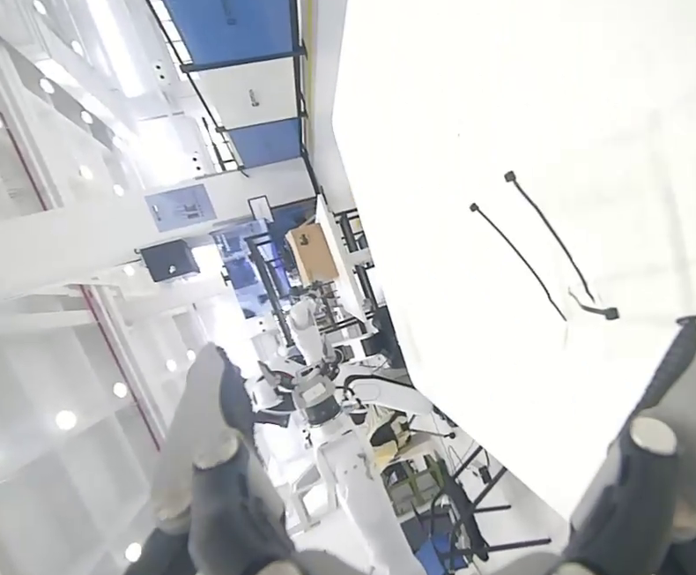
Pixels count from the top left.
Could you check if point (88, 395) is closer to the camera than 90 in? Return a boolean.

False

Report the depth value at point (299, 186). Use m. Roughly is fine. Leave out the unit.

5.48

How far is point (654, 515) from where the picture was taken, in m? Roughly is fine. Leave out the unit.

0.05

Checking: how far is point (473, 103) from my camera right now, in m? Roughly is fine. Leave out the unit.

0.29

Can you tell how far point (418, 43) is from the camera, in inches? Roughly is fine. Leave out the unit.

13

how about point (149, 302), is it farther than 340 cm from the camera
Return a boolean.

True

